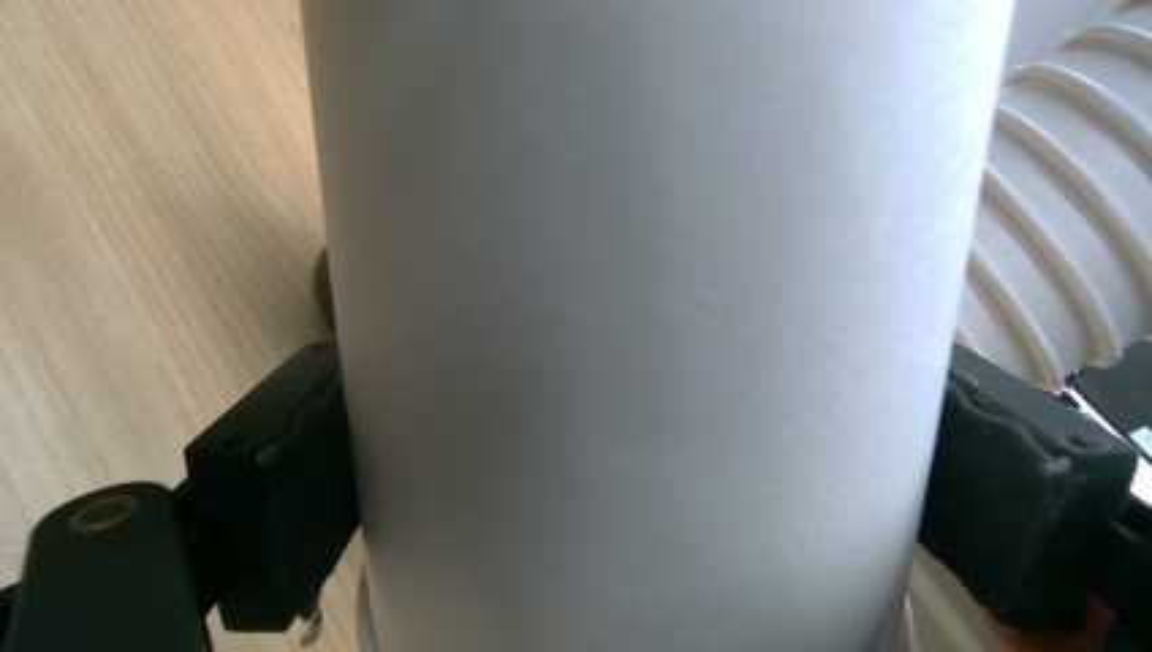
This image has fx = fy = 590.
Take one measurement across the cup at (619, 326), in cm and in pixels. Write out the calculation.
Real size ≈ 6.4 cm
Endpoints: (338, 326), (955, 326)
Size in the image = 955 − 338 = 617 px
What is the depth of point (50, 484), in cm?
12.8
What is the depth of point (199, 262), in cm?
19.5
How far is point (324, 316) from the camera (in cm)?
22.5
